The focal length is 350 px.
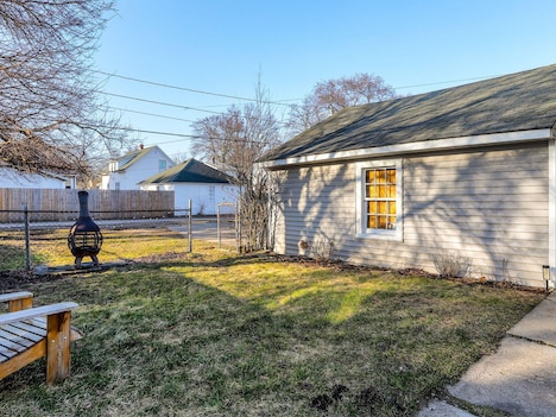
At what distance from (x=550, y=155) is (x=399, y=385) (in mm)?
4317

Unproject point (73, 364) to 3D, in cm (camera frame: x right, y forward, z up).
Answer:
(-171, 307, -130)

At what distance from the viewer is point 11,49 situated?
4.50 meters

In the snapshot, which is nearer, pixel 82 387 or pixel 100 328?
pixel 82 387

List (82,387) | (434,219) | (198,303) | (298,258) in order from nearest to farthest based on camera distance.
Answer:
(82,387), (198,303), (434,219), (298,258)

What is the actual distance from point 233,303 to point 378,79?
27198 millimetres

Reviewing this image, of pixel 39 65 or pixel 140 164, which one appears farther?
pixel 140 164

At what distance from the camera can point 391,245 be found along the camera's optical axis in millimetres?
6831

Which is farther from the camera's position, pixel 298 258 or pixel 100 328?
pixel 298 258

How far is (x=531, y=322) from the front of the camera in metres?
3.73

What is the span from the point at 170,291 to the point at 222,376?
2.85m

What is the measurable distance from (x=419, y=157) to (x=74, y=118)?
613cm

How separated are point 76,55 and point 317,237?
5.57 meters

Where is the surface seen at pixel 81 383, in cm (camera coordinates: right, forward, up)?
(-146, 274, -130)

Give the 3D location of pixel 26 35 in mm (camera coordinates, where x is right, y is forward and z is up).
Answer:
(-3188, 4613, 2212)

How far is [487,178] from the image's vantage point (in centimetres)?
553

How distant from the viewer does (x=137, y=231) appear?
623 inches

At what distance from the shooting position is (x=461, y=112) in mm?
6578

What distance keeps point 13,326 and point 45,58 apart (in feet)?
11.7

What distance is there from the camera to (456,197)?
591cm

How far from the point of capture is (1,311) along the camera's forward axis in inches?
184

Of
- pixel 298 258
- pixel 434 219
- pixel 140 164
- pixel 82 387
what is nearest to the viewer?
pixel 82 387

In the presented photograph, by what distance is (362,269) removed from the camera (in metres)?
6.90
